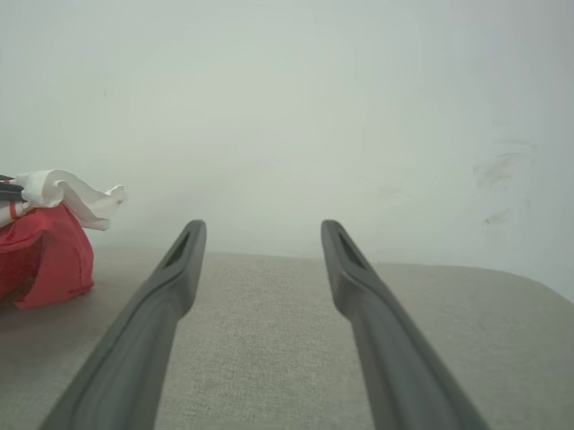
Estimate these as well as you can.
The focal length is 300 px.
depth of the pale wall near <299, 120> (centimeters)	53
the surface at <269, 68> z distance from camera (centimeters)	50
depth of the surface at <211, 402> (centimeters)	22
